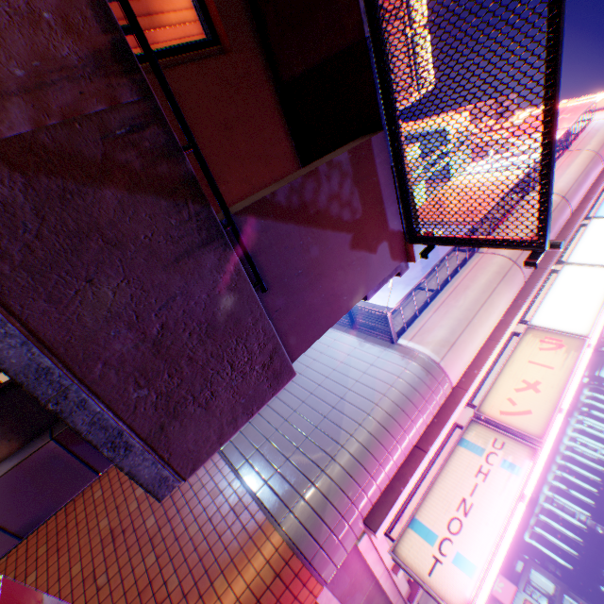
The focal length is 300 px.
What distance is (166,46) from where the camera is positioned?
2.88m

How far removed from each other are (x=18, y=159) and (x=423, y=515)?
24.5ft

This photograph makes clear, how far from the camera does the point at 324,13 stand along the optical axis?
8.25ft

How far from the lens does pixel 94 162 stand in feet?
4.51

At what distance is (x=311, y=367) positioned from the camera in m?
7.77

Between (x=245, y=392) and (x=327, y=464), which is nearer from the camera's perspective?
(x=245, y=392)

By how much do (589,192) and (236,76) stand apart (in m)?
14.7

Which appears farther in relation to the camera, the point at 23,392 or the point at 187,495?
the point at 187,495

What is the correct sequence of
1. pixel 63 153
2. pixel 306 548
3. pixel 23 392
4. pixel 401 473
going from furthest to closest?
pixel 401 473 → pixel 306 548 → pixel 23 392 → pixel 63 153

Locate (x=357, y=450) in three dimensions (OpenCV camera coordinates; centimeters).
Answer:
(104, 280, 568)

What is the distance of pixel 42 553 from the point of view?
19.9 feet

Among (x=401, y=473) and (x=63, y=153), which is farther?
(x=401, y=473)

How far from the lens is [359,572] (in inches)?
231

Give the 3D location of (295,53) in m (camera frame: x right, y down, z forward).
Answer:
(-0.06, -2.39, 2.90)

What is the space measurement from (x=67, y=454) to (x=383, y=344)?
6.47 metres

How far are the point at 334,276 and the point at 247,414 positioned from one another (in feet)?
4.41

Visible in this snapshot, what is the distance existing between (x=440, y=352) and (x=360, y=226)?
5.29 meters

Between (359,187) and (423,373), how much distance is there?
17.1 feet

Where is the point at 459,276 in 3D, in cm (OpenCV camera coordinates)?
(456, -75, 876)

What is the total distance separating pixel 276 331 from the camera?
7.85ft

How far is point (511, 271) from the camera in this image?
862cm

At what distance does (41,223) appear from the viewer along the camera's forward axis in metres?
1.30

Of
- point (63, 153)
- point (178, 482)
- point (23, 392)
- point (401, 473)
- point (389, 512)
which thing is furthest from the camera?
point (401, 473)
